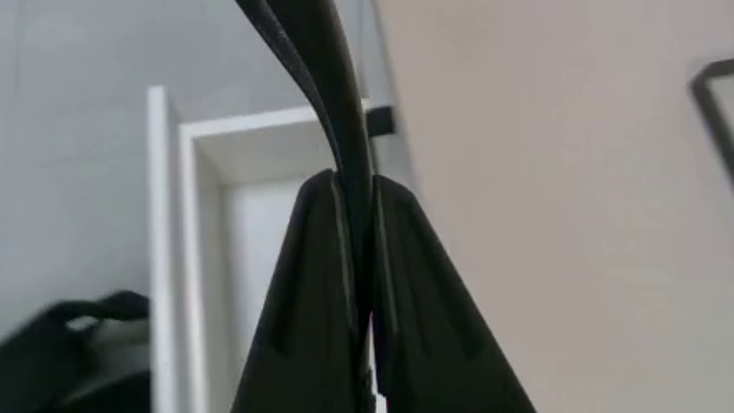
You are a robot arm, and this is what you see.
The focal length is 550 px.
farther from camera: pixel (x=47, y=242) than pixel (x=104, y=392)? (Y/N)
Y
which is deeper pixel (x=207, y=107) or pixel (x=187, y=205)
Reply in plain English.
Of pixel (x=207, y=107) and pixel (x=187, y=205), the one sitting further away is pixel (x=207, y=107).
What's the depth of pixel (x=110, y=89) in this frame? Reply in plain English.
The depth of pixel (x=110, y=89) is 1160 millimeters.
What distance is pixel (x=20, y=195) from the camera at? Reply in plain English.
In this image, the depth of pixel (x=20, y=195) is roughly 1087 millimeters.
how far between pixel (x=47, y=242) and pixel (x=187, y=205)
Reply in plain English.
Going straight from pixel (x=47, y=242) to pixel (x=187, y=205) covers 692 millimeters.
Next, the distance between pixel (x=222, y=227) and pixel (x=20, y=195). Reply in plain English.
As the crow flies, pixel (x=222, y=227) to pixel (x=20, y=195) is 696 millimeters.
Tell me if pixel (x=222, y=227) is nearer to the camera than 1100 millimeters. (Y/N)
Y
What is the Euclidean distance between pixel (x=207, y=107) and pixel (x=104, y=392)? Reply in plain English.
The vector from pixel (x=207, y=107) to pixel (x=104, y=392) has a length of 616 millimeters.
